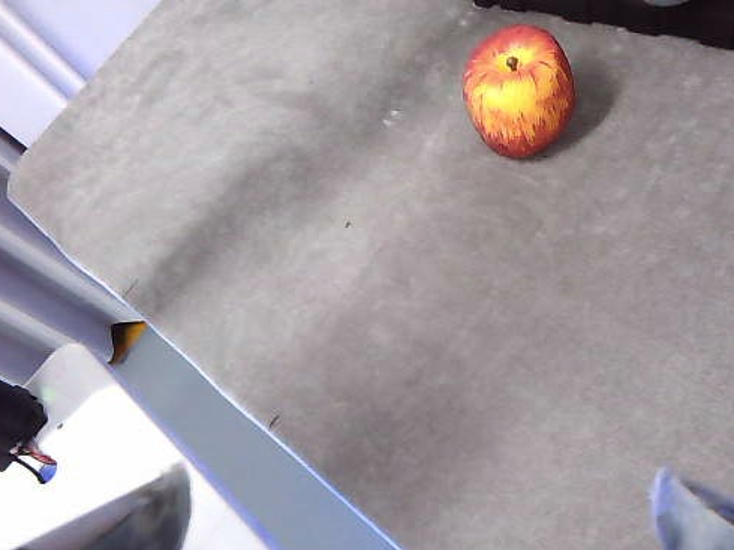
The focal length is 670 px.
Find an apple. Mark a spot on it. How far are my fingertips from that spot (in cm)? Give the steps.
Where the fingertips would meet: pixel (426, 487), depth ≈ 13.4 cm
Apple: pixel (519, 90), depth ≈ 40.7 cm
Forward = object depth − fingertip depth = 40.7 − 13.4 = 27.3 cm
Right of the fingertips ≈ 5.6 cm
Down from the fingertips ≈ -18.6 cm
Straight-line distance = √(forward² + right² + down²) = √(27.3² + 5.6² + (-18.6)²) = 33.5 cm
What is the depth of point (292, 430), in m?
0.44
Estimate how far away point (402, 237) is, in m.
0.47
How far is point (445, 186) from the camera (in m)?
0.48
